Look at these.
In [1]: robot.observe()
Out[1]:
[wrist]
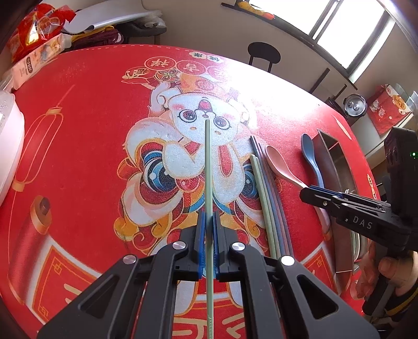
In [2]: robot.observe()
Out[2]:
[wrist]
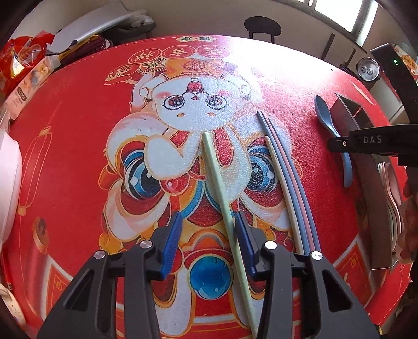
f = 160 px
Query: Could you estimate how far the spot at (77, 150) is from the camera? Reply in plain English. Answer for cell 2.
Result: The spot at (77, 150) lies at roughly 0.152 m from the camera.
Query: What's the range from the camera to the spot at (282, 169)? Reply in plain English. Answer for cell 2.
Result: The z-distance from the camera to the spot at (282, 169) is 0.150 m.
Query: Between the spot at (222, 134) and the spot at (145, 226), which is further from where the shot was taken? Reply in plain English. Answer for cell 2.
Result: Given the spot at (145, 226) and the spot at (222, 134), the farther one from the lens is the spot at (222, 134).
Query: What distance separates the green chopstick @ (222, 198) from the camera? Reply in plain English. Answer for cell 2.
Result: The camera depth at the green chopstick @ (222, 198) is 0.137 m.
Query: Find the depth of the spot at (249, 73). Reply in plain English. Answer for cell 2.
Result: The spot at (249, 73) lies at roughly 0.231 m from the camera.
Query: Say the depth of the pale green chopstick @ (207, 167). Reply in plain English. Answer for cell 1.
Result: The range from the camera to the pale green chopstick @ (207, 167) is 0.149 m.
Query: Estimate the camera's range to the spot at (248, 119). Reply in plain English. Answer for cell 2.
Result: The spot at (248, 119) is at a depth of 0.181 m.
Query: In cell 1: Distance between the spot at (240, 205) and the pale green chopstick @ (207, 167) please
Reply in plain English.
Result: The actual distance between the spot at (240, 205) and the pale green chopstick @ (207, 167) is close to 0.068 m.
